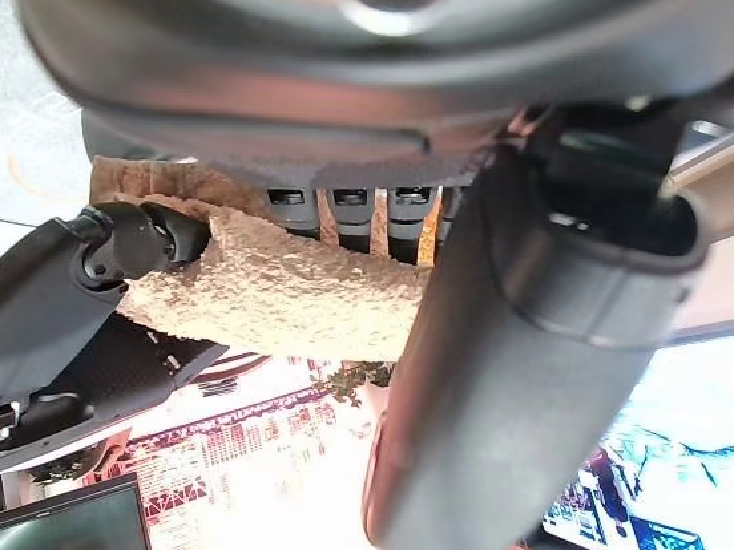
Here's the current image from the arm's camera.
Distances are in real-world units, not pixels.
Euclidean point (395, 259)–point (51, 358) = 15.6 centimetres
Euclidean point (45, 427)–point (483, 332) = 21.6 centimetres
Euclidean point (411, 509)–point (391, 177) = 6.9 centimetres
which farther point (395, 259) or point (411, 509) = point (395, 259)
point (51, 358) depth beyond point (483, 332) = 11.2 centimetres
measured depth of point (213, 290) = 16.2 centimetres
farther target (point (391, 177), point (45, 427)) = point (45, 427)
